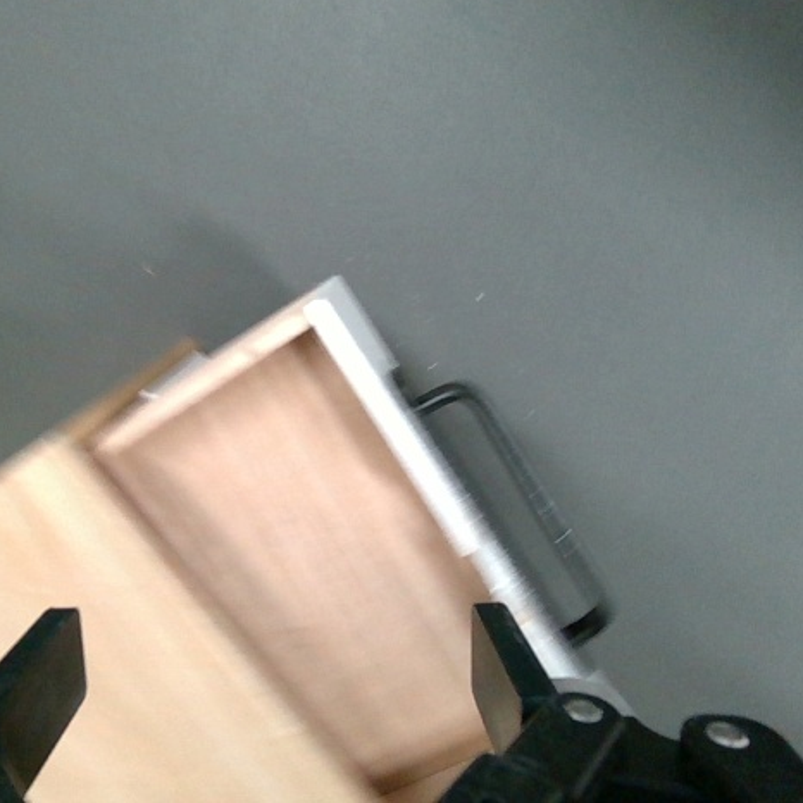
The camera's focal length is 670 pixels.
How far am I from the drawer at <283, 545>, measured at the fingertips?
23.9 cm.

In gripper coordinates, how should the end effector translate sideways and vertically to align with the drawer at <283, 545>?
1.4 cm to the left / 4.8 cm down.

